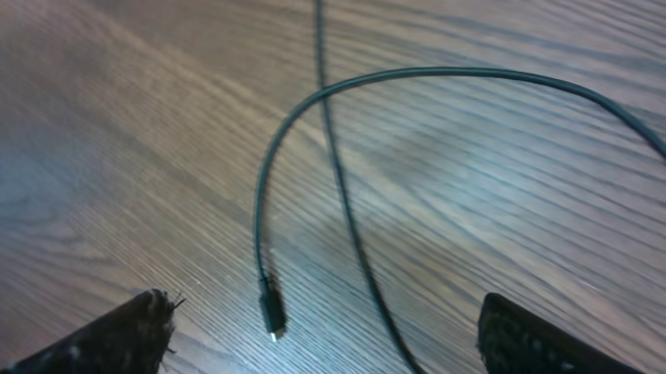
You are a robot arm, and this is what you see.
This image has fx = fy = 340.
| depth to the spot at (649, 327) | 7 inches |
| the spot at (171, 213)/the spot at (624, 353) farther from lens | the spot at (171, 213) |
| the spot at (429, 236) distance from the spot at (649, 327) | 5 inches |
